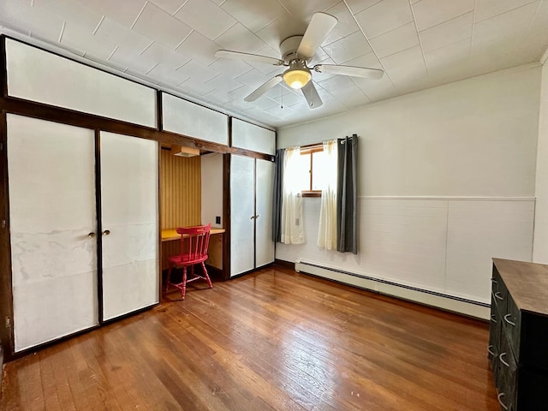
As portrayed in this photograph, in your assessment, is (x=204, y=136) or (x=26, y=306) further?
(x=204, y=136)

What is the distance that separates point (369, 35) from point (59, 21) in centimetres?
240

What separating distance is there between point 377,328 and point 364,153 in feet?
7.51

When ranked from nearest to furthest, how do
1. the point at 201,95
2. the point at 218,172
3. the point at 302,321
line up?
the point at 302,321 < the point at 201,95 < the point at 218,172

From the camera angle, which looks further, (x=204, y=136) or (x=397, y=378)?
(x=204, y=136)

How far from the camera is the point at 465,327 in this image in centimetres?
240

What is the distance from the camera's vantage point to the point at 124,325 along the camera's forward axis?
2414 mm

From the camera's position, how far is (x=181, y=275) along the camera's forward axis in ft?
12.9

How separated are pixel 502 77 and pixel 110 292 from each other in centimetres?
467

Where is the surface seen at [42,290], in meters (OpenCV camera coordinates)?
(-2.02, 0.74, 2.02)

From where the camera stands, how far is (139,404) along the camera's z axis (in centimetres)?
149

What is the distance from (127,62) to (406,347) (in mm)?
3752

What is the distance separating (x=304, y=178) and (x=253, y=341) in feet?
9.18

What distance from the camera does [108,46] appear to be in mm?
2051

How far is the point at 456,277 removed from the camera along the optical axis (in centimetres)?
269

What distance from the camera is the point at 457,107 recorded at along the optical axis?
2.68 meters

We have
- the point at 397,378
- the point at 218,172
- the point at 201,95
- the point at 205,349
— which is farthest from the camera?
the point at 218,172

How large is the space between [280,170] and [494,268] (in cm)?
318

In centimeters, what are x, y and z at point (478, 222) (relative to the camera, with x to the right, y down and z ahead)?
(226, 18, 257)

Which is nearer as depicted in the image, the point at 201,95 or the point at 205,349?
the point at 205,349

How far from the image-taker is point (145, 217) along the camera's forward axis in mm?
2713

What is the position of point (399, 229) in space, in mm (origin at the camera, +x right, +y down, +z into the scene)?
(1678, 327, 3111)

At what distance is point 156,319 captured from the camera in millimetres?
2539
